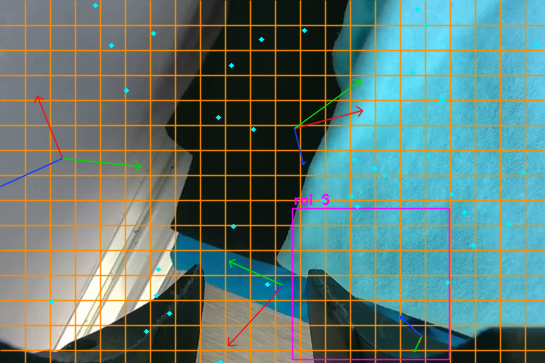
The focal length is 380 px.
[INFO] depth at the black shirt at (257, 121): 170 mm
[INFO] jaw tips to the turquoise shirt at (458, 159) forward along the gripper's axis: 22 mm
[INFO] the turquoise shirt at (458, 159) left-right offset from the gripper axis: 72 mm right
